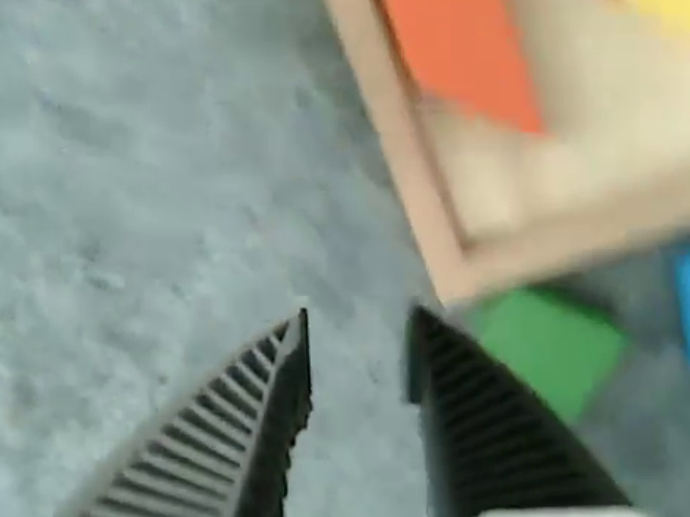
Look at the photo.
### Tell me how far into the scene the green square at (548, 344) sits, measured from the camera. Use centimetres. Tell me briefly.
Along the camera's viewing axis, the green square at (548, 344) is 17.9cm out.

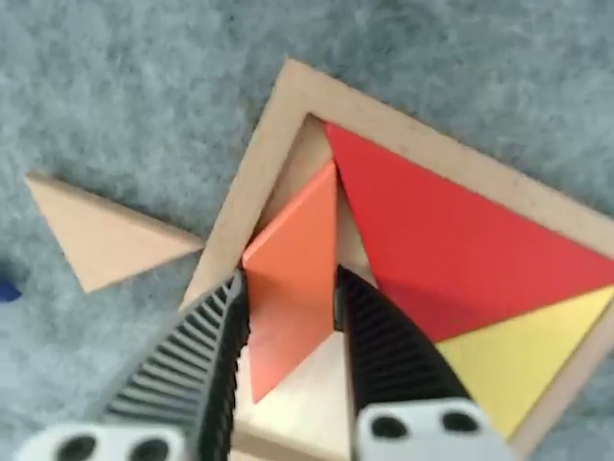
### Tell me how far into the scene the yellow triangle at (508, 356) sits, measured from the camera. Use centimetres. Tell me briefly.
Along the camera's viewing axis, the yellow triangle at (508, 356) is 13.9cm out.

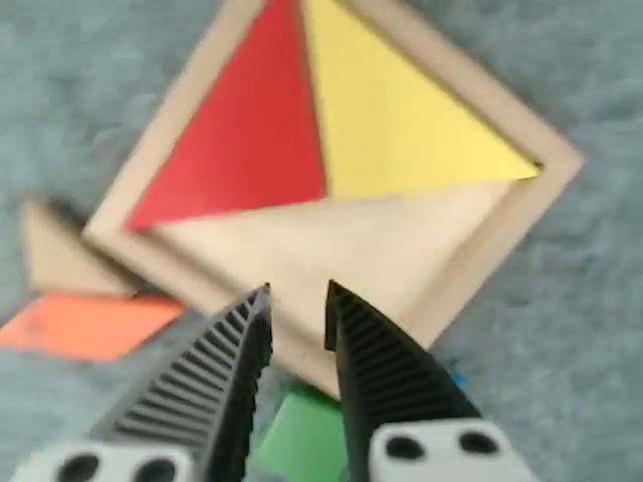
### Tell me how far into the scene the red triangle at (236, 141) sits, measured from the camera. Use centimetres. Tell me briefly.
Along the camera's viewing axis, the red triangle at (236, 141) is 14.9cm out.

